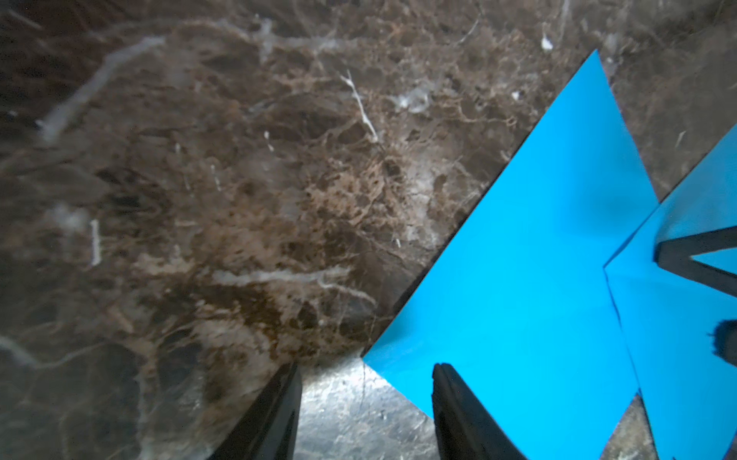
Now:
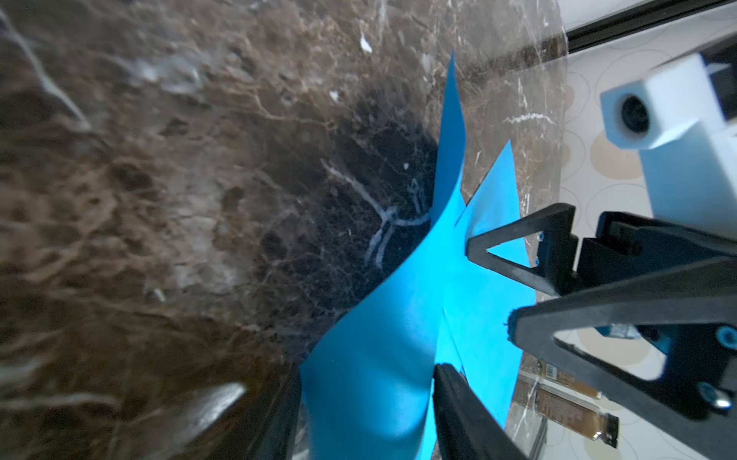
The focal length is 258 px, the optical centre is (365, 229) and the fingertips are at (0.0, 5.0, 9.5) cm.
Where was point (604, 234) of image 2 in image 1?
out of view
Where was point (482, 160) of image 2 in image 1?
[687, 141]
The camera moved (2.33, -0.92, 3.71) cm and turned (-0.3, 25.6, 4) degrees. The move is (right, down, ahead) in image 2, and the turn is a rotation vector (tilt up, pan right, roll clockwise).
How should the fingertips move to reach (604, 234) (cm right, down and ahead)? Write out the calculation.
In image 1: out of view, so can't triangulate
Depth ≈ 16.4 cm
Right of the camera = (x − centre x) × depth ÷ focal length = (604 − 365) × 16.4 ÷ 258 = 15.2 cm
Down from the camera = (y − centre y) × depth ÷ focal length = (234 − 229) × 16.4 ÷ 258 = 0.3 cm
From the fingertips = (right, down, depth) − fingertips = (15.2, 0.3, 16.4) − (0.0, 5.0, 9.5) = (15.2, -4.7, 6.9) cm
Is that point where the fingertips would close? no
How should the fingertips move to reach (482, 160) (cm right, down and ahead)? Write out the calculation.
In image 1: (687, 141)
Lens distortion: small
With the camera's turn undone = (687, 141) rotated by (0.3, -25.6, -4) degrees = (485, 154)
Shift in y = 154 − 160 = -6 px, too small to triangulate
Depth ≈ 22.0 cm
Right of the camera ≈ 10.0 cm
Down from the camera ≈ -5.6 cm
From the fingertips = (right, down, depth) − fingertips = (10.0, -5.6, 22.0) − (0.0, 5.0, 9.5) = (10.0, -10.6, 12.5) cm
Is that point where the fingertips would close? no
